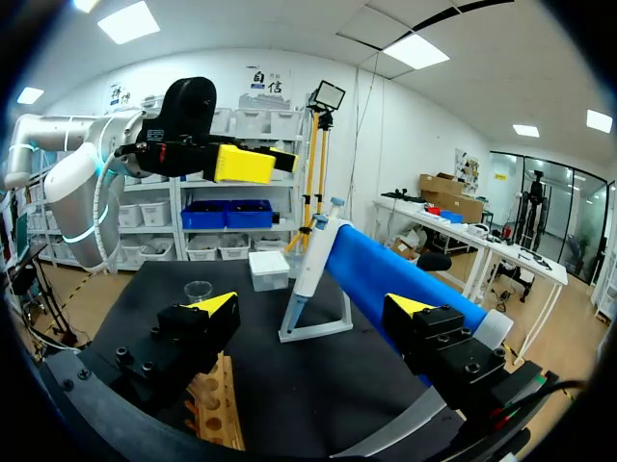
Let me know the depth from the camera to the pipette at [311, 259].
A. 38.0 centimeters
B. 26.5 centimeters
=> B. 26.5 centimeters
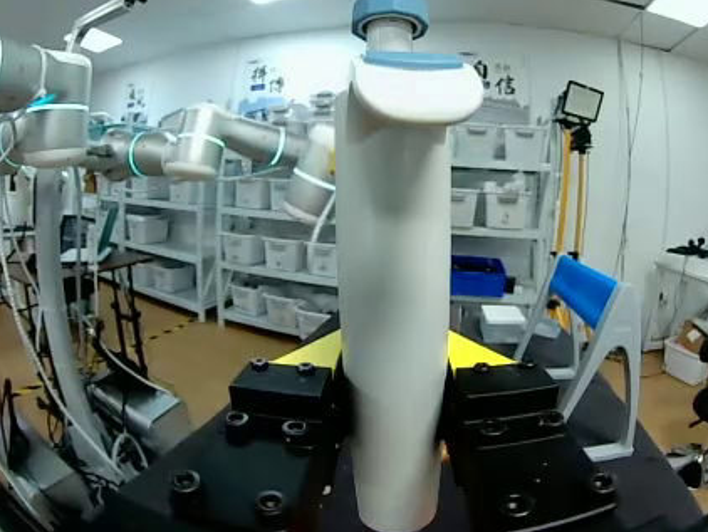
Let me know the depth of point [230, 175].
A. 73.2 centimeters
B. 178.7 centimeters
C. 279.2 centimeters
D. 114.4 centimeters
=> C. 279.2 centimeters
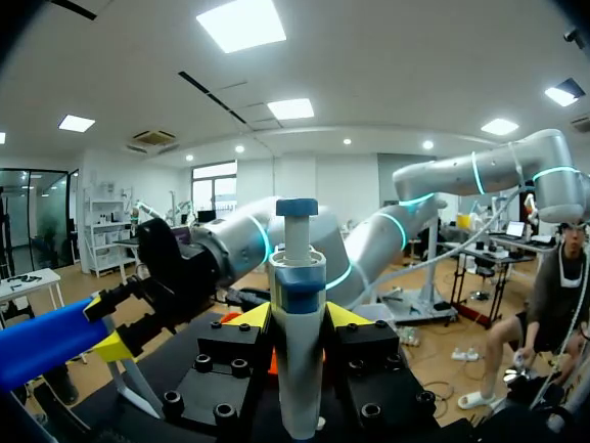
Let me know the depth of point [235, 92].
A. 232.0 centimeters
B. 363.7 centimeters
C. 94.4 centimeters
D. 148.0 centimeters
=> A. 232.0 centimeters
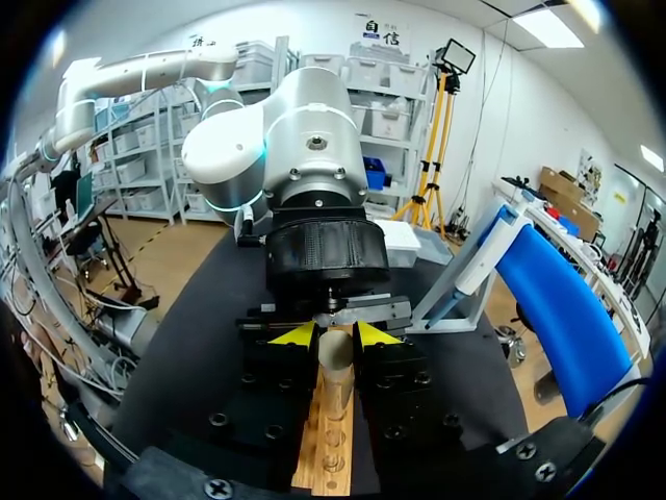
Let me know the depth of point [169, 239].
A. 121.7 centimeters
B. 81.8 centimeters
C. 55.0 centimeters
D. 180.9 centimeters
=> D. 180.9 centimeters
